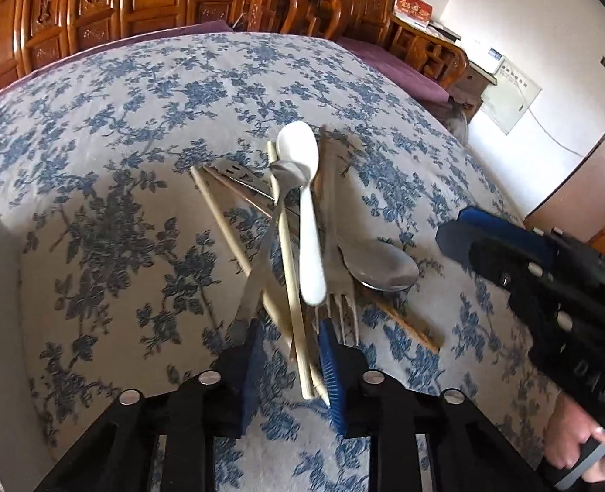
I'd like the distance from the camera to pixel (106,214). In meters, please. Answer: 0.144
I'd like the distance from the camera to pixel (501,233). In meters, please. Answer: 0.105
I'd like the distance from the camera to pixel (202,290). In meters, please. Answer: 0.138
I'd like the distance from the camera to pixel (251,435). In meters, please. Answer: 0.105
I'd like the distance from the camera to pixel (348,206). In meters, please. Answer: 0.200
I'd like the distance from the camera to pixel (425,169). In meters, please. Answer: 0.266
